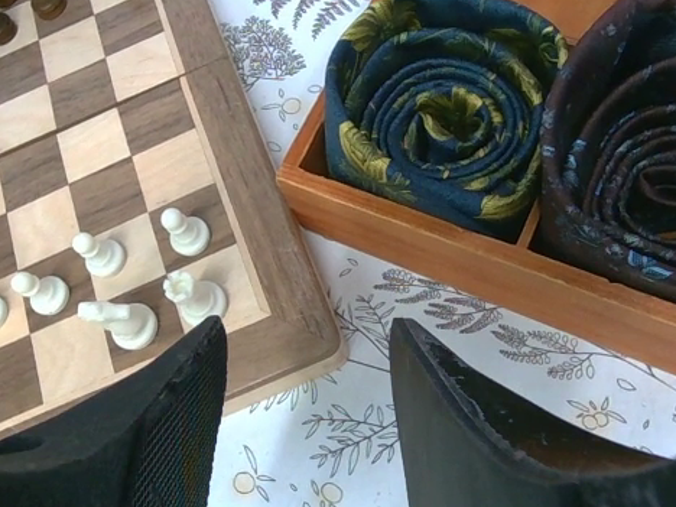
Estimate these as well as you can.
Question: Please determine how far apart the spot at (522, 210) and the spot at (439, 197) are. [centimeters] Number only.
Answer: 2.7

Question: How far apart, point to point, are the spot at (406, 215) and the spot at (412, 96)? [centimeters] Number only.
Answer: 5.6

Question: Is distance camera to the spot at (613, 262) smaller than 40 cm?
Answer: Yep.

